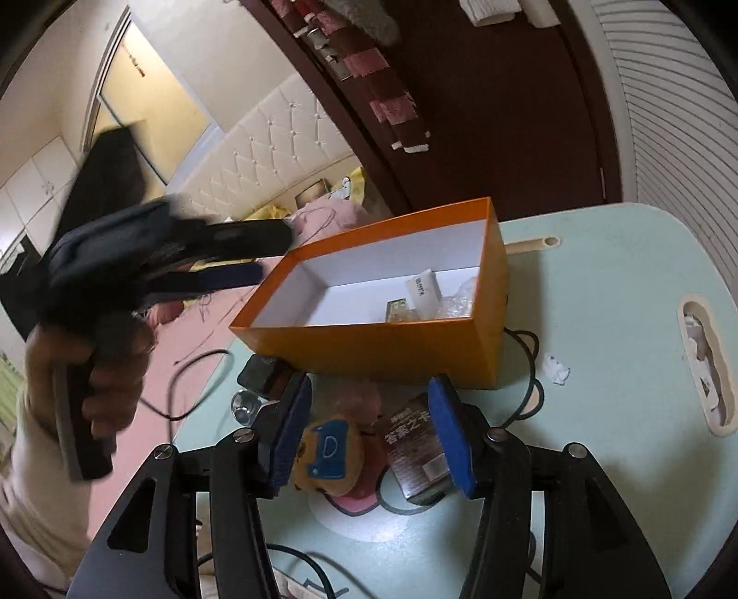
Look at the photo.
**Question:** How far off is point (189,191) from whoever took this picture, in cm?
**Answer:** 111.3 centimetres

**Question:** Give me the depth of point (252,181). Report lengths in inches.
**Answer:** 39.0 inches

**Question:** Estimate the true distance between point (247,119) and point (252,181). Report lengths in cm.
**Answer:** 27.2 centimetres

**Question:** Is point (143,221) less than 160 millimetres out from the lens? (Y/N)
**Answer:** Y

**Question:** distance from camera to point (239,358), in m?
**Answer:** 0.354 metres

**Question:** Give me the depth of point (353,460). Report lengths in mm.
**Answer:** 150 millimetres

